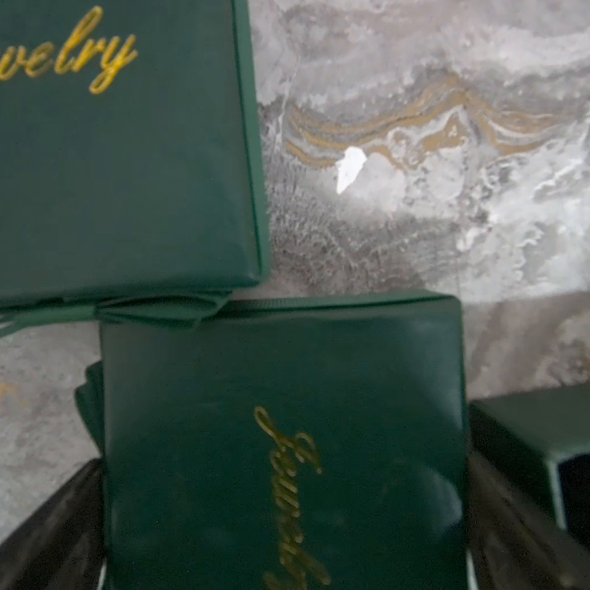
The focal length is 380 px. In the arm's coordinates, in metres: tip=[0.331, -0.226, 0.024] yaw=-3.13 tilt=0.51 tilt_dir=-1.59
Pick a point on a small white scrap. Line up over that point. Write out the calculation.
Small white scrap: at (350, 163)
Going straight down, the gripper lands at: (286, 472)
Error right in the image ~ 0.019 m
Error up in the image ~ 0.075 m
Image right, in the arm's axes = (cos(yaw), sin(yaw)) = (cos(-3.13), sin(-3.13)) = (-1.000, -0.012)
Image up, in the arm's axes = (-sin(yaw), cos(yaw)) = (0.012, -1.000)
Move = error right * image right + error up * image up = 0.019 * (-1.000, -0.012) + 0.075 * (0.012, -1.000) = (-0.018, -0.075) m
Goal = tip + move = (0.331, -0.226) + (-0.018, -0.075) = (0.313, -0.301) m
Length of the move = sqrt((-0.018)**2 + (-0.075)**2) = 0.077 m
Already lined up (within 0.02 m)? 0.077 >= 0.02, so no
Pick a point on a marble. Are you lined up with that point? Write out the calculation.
Marble: at (564, 77)
Going straight down, the gripper lands at: (286, 472)
Error right in the image ~ 0.078 m
Error up in the image ~ 0.097 m
Image right, in the arm's axes = (cos(yaw), sin(yaw)) = (cos(-3.13), sin(-3.13)) = (-1.000, -0.012)
Image up, in the arm's axes = (-sin(yaw), cos(yaw)) = (0.012, -1.000)
Move = error right * image right + error up * image up = 0.078 * (-1.000, -0.012) + 0.097 * (0.012, -1.000) = (-0.077, -0.098) m
Goal = tip + move = (0.331, -0.226) + (-0.077, -0.098) = (0.254, -0.324) m
Length of the move = sqrt((-0.077)**2 + (-0.098)**2) = 0.125 m
Lined up (within 0.02 m)? 0.125 >= 0.02, so no
